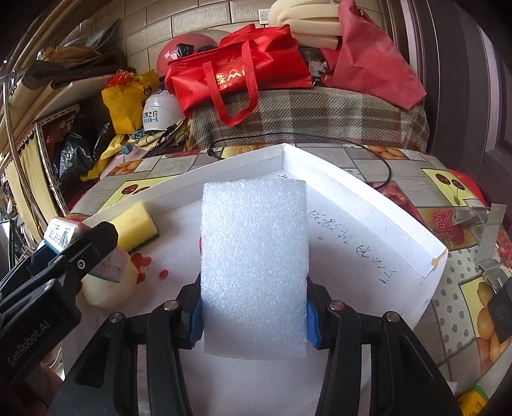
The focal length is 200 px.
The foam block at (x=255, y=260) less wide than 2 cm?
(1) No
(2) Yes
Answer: (1)
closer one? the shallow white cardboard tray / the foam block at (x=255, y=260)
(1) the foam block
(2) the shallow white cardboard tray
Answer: (1)
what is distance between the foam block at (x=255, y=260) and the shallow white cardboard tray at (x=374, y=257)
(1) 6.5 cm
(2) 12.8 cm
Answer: (2)
